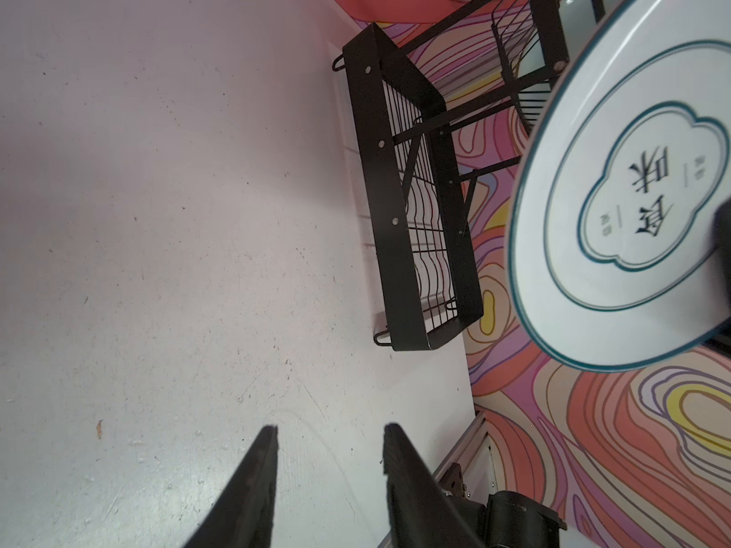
Lining my fingers up with the plate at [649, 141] takes a sideways move of 14.0 cm to the right.
Along where the gripper points, the separation between its tips and the plate is 8.1 cm.
